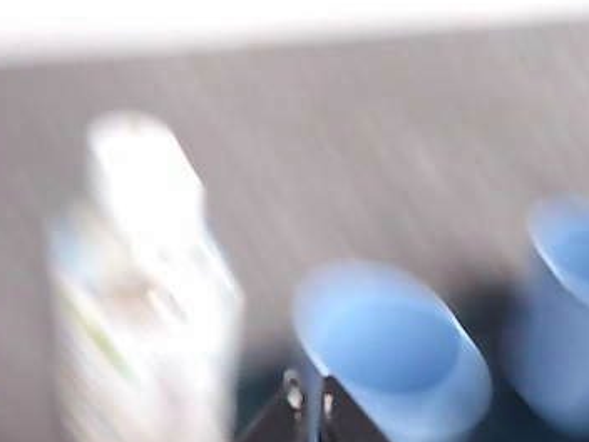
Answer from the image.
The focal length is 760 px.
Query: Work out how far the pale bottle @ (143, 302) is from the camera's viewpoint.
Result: Approximately 0.271 m
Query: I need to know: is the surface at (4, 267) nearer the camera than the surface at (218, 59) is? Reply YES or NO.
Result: YES
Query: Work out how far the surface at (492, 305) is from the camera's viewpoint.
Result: Approximately 0.571 m
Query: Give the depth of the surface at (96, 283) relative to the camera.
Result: Approximately 0.274 m
